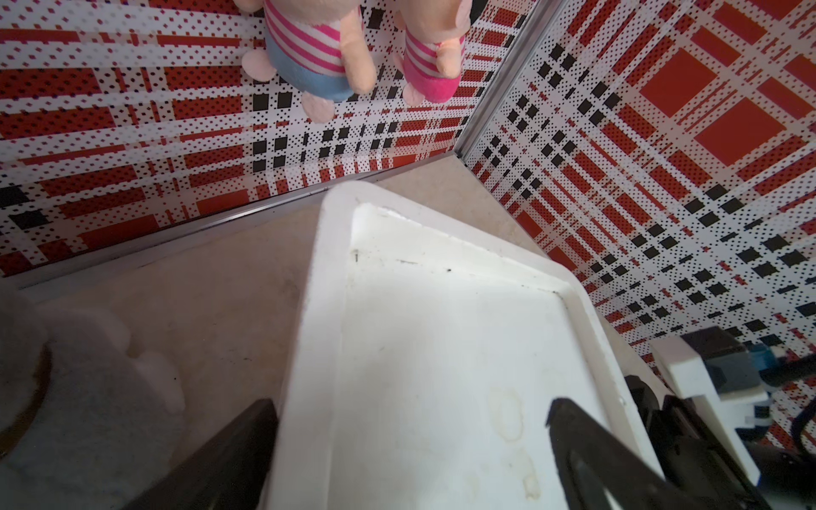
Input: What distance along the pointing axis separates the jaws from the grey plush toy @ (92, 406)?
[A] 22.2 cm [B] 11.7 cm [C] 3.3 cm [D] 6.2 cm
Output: [D]
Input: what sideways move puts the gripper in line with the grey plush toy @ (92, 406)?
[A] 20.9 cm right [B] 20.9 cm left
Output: [B]
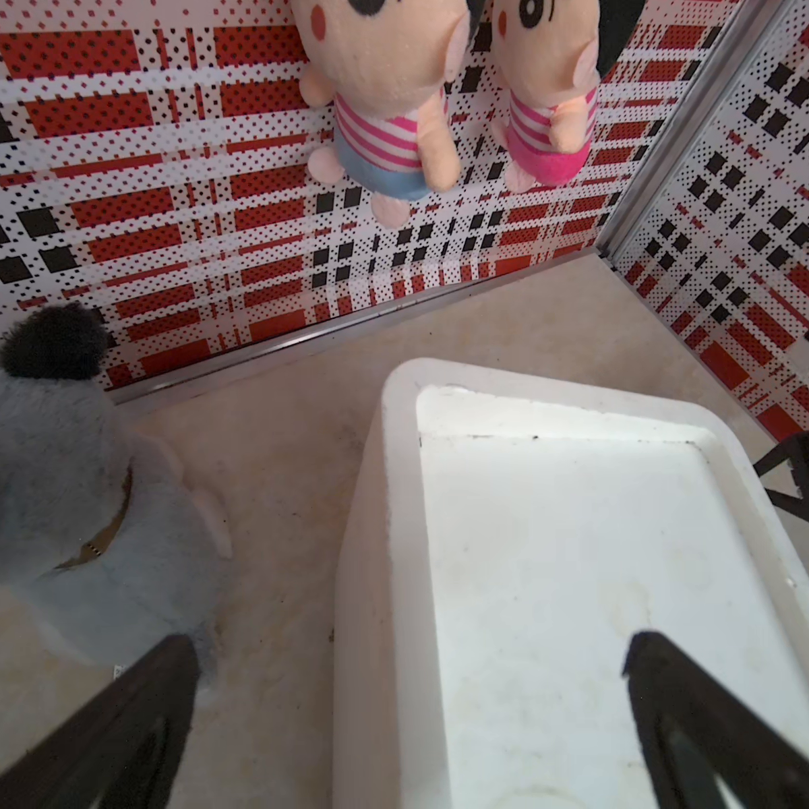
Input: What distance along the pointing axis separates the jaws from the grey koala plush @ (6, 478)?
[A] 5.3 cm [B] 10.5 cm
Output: [B]
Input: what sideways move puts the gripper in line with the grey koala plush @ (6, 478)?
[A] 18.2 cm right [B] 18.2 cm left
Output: [B]
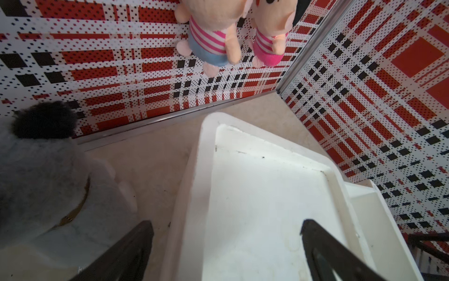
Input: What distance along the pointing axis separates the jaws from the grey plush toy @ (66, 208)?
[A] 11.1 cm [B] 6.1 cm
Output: [B]
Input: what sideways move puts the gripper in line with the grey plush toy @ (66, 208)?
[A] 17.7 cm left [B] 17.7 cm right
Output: [A]
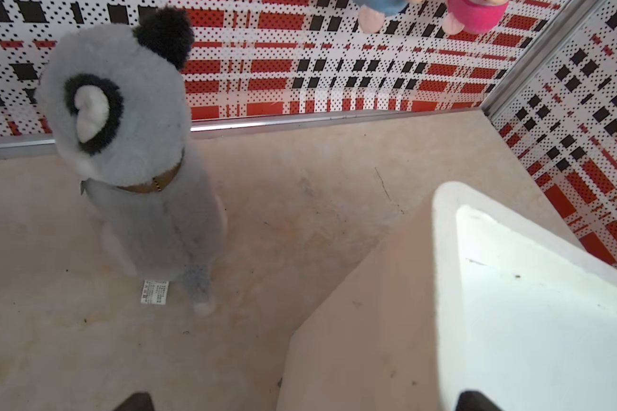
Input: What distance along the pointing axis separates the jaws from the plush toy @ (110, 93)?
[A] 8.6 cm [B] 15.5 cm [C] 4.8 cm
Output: [B]
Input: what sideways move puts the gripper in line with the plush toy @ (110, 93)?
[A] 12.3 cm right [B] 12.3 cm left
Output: [B]
